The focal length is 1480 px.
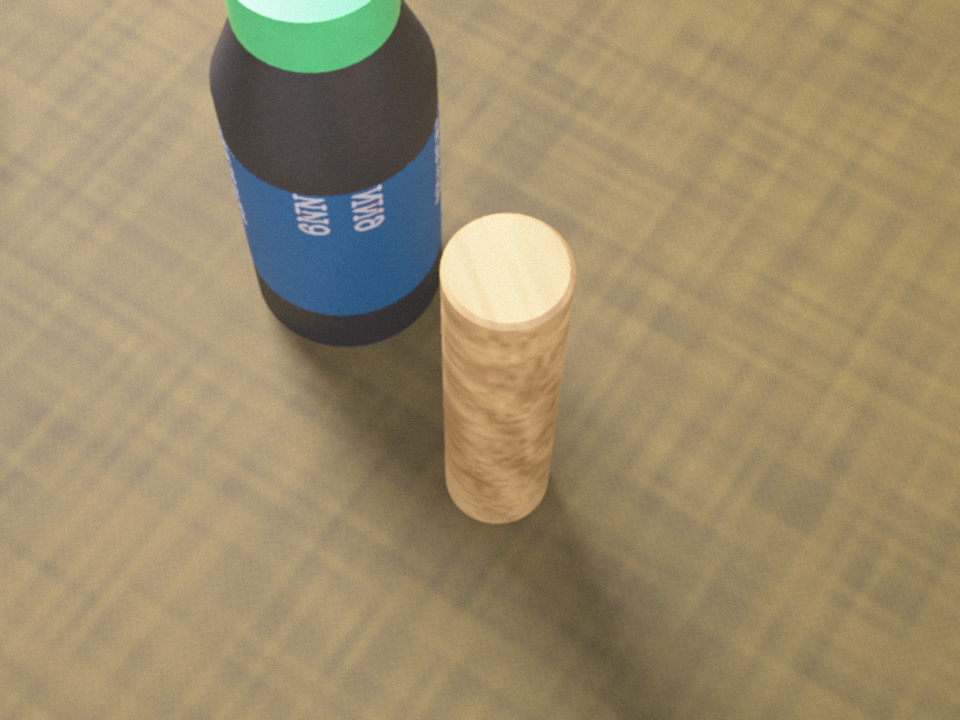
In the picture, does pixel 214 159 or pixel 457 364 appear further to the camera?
pixel 214 159

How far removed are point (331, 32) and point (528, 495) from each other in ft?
0.345

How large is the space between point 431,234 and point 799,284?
0.088m

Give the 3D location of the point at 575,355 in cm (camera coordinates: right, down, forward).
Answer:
(2.1, -0.1, 32.9)

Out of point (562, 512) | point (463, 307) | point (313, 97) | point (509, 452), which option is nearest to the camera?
point (463, 307)

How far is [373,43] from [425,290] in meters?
0.084

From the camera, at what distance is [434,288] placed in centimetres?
33.2

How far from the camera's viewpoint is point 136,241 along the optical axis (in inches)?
13.41

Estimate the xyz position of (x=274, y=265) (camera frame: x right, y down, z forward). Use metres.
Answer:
(-0.042, -0.019, 0.305)

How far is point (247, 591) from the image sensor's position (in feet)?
0.996

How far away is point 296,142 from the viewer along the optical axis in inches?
10.32

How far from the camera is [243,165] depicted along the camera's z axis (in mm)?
276

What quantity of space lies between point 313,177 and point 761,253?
119 mm

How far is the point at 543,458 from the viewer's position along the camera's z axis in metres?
0.289

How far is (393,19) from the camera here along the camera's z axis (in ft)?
0.832

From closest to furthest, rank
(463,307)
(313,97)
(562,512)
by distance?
(463,307)
(313,97)
(562,512)

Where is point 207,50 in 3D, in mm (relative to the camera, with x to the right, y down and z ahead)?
(-67, -76, 365)

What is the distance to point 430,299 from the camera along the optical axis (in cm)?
33.2

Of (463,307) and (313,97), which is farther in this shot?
(313,97)

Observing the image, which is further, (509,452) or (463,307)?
(509,452)

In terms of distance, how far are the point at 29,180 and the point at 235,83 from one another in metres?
0.107

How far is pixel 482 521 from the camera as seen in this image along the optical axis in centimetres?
31.1

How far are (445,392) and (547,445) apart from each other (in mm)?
27
